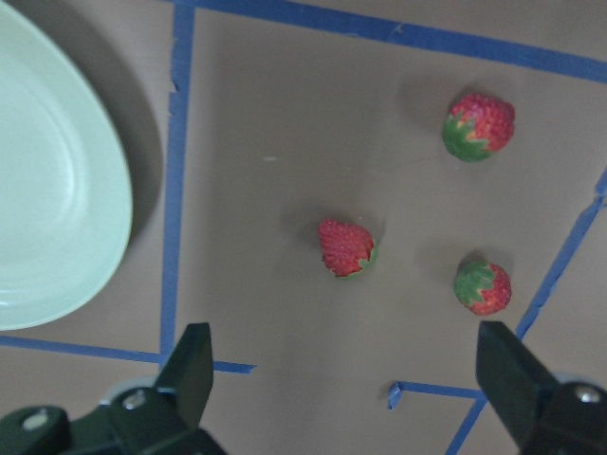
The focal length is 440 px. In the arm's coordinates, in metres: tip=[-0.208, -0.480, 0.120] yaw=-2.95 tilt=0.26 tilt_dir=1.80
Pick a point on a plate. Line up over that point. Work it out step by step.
Plate: pixel (66, 199)
Going straight down, the gripper lands at: (332, 210)
Gap right in the picture ≈ -0.145 m
Gap up in the picture ≈ 0.013 m
Picture right, in the arm's axes = (cos(yaw), sin(yaw)) = (cos(-2.95), sin(-2.95)) = (-0.982, -0.190)
Picture up, in the arm's axes = (-sin(yaw), cos(yaw)) = (0.190, -0.982)
Move = gap right · picture right + gap up · picture up = -0.145 · (-0.982, -0.190) + 0.013 · (0.190, -0.982) = (0.145, 0.015) m
Target = tip + move = (-0.208, -0.480) + (0.145, 0.015) = (-0.063, -0.465) m
Distance to move = √(0.145² + 0.015²) = 0.146 m
Already lined up (within 0.02 m)? 0.146 ≥ 0.02, so no
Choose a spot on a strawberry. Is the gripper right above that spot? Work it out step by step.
Strawberry: pixel (479, 123)
Going straight down, the gripper lands at: (332, 210)
Gap right in the picture ≈ 0.067 m
Gap up in the picture ≈ 0.055 m
Picture right, in the arm's axes = (cos(yaw), sin(yaw)) = (cos(-2.95), sin(-2.95)) = (-0.982, -0.190)
Picture up, in the arm's axes = (-sin(yaw), cos(yaw)) = (0.190, -0.982)
Move = gap right · picture right + gap up · picture up = 0.067 · (-0.982, -0.190) + 0.055 · (0.190, -0.982) = (-0.055, -0.067) m
Target = tip + move = (-0.208, -0.480) + (-0.055, -0.067) = (-0.263, -0.547) m
Distance to move = √((-0.055)² + (-0.067)²) = 0.087 m
Lined up (within 0.02 m)? 0.087 ≥ 0.02, so no
